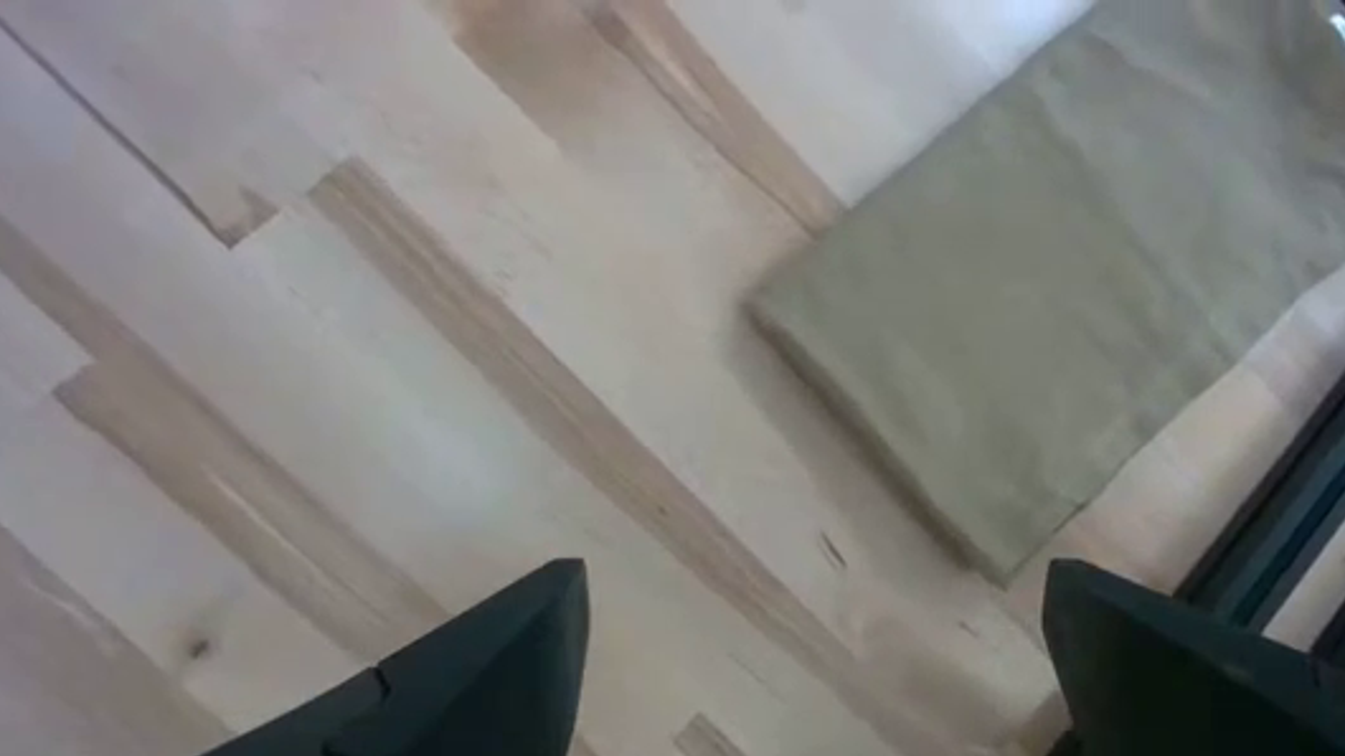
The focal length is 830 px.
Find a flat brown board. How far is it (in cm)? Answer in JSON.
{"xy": [1100, 280], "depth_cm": 27.7}
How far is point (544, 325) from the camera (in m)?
0.24
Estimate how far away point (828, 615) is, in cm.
25.5
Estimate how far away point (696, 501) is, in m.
0.25
